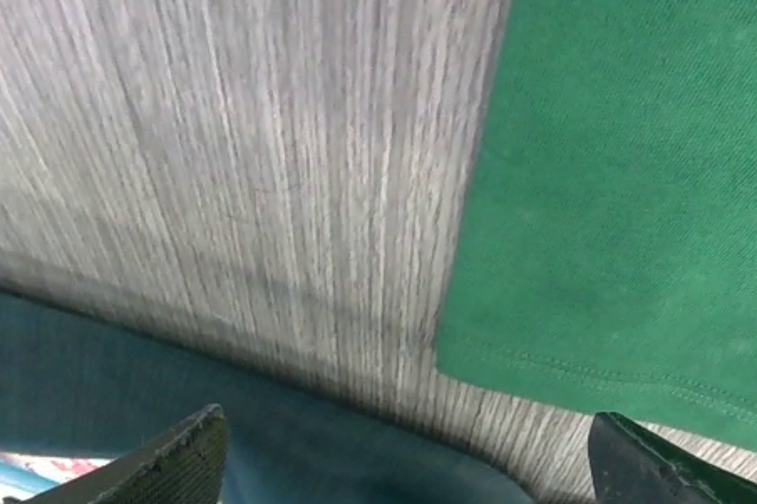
- Gripper needs to go left or right to reach the green cloth @ (712, 235)? Return JSON.
- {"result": "right"}
